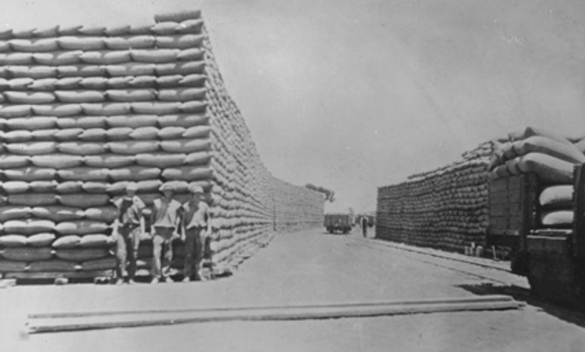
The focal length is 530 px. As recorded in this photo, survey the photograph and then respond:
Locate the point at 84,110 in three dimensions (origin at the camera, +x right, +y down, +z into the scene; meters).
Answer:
(-2.18, -0.69, 5.51)

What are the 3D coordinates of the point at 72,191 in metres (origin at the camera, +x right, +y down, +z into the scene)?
(-2.27, 0.16, 5.44)

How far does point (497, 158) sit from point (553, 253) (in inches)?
60.5

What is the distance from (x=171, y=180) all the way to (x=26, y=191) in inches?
57.6

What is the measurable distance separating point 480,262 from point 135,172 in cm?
697

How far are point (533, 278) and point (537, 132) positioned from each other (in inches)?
62.5

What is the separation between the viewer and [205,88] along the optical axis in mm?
5577

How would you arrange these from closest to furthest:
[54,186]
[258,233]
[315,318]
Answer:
[315,318]
[54,186]
[258,233]

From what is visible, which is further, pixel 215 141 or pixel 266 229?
pixel 266 229

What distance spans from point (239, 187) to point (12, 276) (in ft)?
13.5

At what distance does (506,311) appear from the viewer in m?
4.87

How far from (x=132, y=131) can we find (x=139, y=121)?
0.12 metres

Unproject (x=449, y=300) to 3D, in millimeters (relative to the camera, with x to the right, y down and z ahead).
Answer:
(1512, 1197, 5076)

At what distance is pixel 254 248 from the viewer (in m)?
10.7

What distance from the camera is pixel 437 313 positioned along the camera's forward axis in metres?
4.70

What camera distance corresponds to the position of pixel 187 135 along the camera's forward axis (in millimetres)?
5535

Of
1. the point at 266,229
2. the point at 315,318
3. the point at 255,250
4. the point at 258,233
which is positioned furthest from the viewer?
the point at 266,229

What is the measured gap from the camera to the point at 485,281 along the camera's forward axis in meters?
6.92

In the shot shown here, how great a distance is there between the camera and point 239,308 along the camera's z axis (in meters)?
4.55

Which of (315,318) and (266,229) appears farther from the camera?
(266,229)

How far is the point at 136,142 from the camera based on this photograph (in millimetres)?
5528

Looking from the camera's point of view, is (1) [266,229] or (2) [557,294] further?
(1) [266,229]

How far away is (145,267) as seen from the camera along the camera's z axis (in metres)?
5.56
